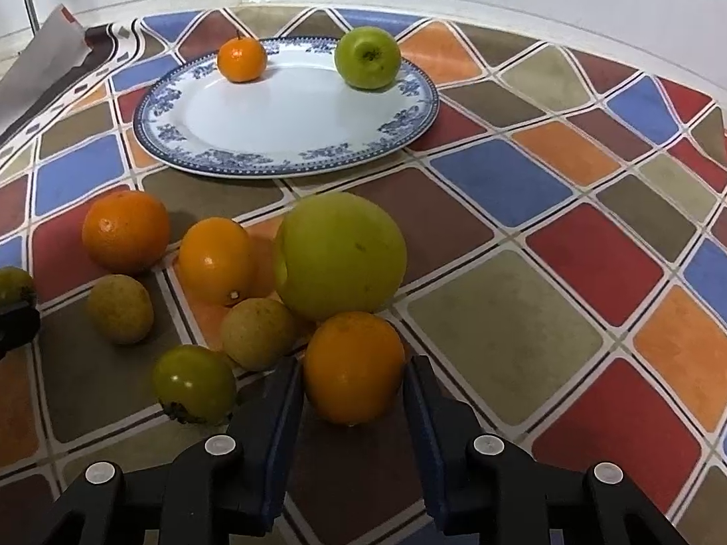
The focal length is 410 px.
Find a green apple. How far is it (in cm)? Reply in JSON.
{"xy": [367, 56], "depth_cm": 26.7}
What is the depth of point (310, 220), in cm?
13.1
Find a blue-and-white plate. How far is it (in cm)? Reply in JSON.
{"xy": [297, 119], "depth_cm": 26.1}
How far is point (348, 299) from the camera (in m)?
0.131
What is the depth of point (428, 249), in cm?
19.0
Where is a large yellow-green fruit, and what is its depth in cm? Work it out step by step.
Position in the image: (338, 245)
Edges: (274, 266), (404, 242)
Span in pixels = sqrt((404 - 274)**2 + (266 - 242)**2) = 132 px
Real span ~ 4.5 cm
Depth = focal length * real span / span in pixels = 410 * 4.5 / 132 = 14.0 cm
